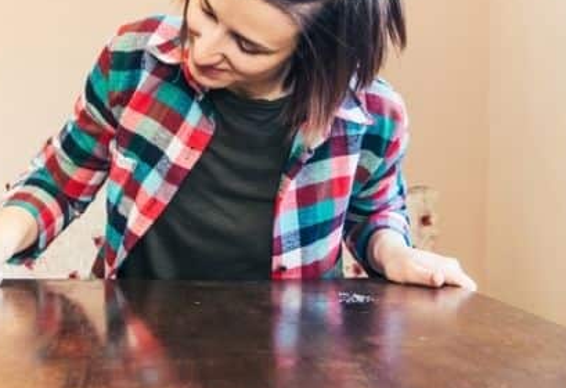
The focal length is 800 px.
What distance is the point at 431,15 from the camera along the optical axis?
2152mm

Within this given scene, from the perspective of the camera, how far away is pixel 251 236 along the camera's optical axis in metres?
1.05

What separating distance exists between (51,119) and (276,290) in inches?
49.2

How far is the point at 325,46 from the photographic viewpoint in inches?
37.8

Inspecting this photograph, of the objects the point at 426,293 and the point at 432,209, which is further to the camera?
the point at 432,209

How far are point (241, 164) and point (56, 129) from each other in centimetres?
106

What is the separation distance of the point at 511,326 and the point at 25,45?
1564 millimetres

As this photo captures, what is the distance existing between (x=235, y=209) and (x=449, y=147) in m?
1.23

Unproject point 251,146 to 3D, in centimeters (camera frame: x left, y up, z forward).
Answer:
(4, 6, 105)

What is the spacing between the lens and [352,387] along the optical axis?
0.49m

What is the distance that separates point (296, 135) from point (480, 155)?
1.26 meters

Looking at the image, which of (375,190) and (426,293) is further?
(375,190)

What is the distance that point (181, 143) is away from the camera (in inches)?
40.1

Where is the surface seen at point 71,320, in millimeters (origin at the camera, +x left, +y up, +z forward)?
(180, -108, 691)

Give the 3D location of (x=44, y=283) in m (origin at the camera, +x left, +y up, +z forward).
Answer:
(0.27, -0.10, 0.92)

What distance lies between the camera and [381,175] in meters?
1.11

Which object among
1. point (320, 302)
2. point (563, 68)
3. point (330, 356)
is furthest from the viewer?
point (563, 68)

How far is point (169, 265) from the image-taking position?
3.48ft

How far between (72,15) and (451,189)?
1.08 metres

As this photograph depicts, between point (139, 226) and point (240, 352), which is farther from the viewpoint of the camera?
point (139, 226)

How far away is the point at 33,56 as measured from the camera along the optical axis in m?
1.95

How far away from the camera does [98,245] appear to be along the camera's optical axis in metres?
1.85

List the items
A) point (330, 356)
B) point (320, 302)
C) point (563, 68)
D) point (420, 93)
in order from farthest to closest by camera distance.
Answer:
point (420, 93) > point (563, 68) > point (320, 302) > point (330, 356)
